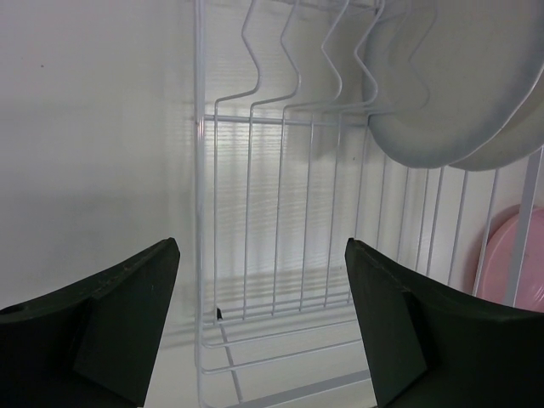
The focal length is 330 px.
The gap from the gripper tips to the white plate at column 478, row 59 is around 19.1 cm.
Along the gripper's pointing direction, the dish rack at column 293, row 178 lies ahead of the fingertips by 15.7 cm.
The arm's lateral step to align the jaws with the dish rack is 2.7 cm right.
